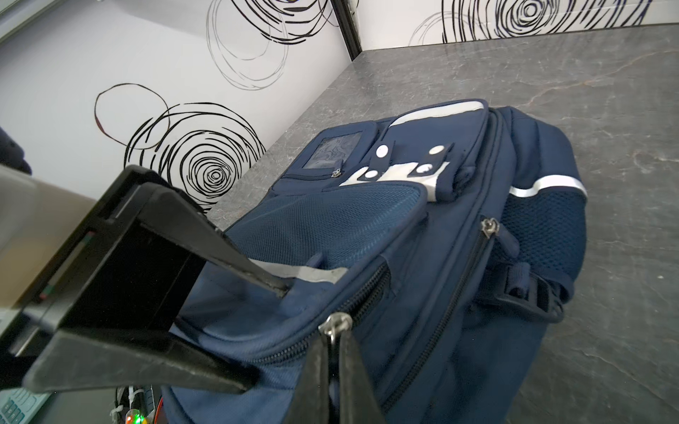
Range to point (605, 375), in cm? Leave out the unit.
17.5
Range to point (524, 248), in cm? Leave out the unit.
17.0
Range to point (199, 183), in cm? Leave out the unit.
60.1
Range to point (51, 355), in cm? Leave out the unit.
8.9
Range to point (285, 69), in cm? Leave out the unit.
63.8
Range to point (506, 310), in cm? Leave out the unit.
15.0
